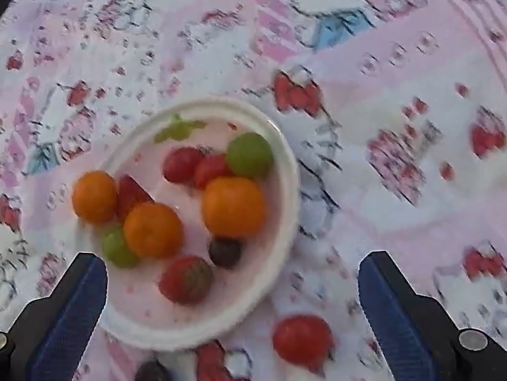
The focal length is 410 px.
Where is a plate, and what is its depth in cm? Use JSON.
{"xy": [138, 314], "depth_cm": 28.6}
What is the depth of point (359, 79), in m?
0.278
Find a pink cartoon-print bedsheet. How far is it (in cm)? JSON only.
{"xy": [503, 20], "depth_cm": 23.0}
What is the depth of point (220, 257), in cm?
27.7
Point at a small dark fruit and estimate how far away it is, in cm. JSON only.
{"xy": [224, 250], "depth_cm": 27.7}
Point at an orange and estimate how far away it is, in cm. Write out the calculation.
Position in the image: (232, 208)
Edges: (201, 207), (266, 207)
Apparent span = 266 - 201 = 65 px
Actual span ~ 4.2 cm
Distance from the camera = focal length * actual span / apparent span = 410 * 4.2 / 65 = 26.5 cm
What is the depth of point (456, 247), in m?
0.201
